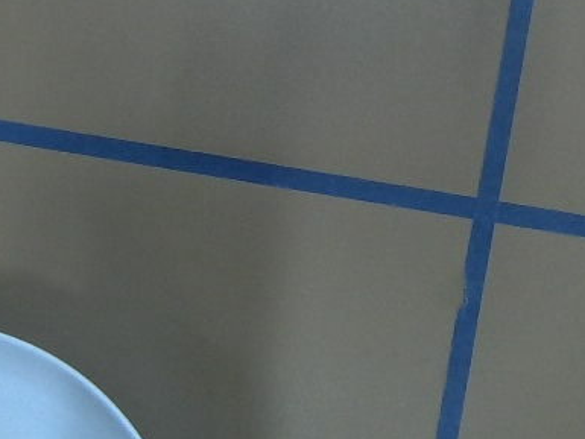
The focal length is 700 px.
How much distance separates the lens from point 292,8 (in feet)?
1.042

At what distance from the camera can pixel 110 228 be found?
0.325m

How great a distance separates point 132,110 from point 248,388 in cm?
13.9

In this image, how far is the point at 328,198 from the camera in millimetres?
322

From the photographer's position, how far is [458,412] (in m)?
0.326

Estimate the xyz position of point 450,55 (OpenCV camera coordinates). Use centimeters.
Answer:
(7.2, -7.4, 31.7)

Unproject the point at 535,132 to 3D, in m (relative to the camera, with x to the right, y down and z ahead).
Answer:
(0.110, -0.039, 0.318)

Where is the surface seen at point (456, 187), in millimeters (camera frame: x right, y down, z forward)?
(74, -15, 320)

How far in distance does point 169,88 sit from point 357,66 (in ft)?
0.286

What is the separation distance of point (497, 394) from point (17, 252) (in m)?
0.230

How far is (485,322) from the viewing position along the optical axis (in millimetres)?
323

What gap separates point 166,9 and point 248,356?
16.4 centimetres

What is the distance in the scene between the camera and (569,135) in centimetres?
31.8

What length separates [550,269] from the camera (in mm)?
321

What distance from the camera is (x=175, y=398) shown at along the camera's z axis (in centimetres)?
32.8

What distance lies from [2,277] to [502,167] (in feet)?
0.774

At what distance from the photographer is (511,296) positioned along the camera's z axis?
1.057 feet

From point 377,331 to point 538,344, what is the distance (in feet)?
0.238
